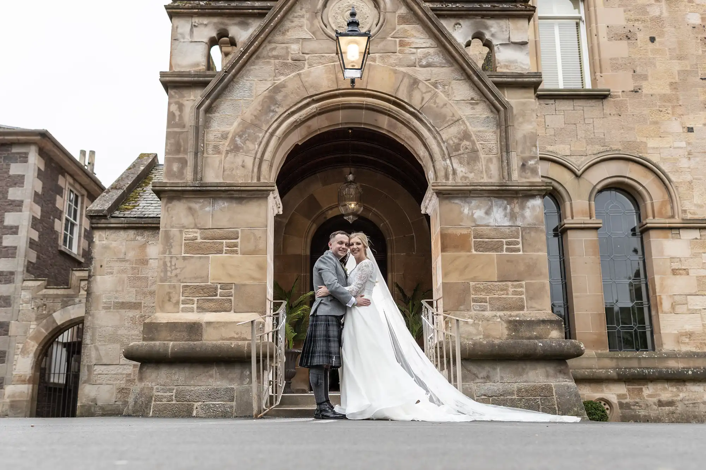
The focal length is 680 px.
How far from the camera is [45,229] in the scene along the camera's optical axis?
54.4 feet

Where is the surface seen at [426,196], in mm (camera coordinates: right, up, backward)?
(1016, 529, -9375)

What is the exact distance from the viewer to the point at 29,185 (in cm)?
1612

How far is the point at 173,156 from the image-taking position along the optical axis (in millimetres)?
8914

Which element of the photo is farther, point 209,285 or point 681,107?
point 681,107

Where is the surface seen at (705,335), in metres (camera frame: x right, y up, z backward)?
(5.91, -1.69, -11.33)

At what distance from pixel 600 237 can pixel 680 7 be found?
15.1 ft

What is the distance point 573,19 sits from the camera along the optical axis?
13.0 m

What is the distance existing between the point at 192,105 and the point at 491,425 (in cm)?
588

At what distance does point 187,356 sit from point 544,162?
7.09m

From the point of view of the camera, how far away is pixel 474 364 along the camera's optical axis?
8.19 meters

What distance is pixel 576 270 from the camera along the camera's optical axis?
1159 cm

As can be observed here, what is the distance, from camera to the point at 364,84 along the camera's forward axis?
914 cm

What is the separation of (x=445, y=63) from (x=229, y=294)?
421cm

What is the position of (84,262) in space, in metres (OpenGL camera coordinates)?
(-7.76, -0.79, -19.55)

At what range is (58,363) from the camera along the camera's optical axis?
702 inches

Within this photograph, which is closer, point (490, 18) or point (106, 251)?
point (490, 18)

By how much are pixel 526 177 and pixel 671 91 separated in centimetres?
513

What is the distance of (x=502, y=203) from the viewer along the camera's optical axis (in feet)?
28.9

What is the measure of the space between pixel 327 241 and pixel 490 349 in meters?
5.69

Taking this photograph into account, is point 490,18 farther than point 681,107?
No
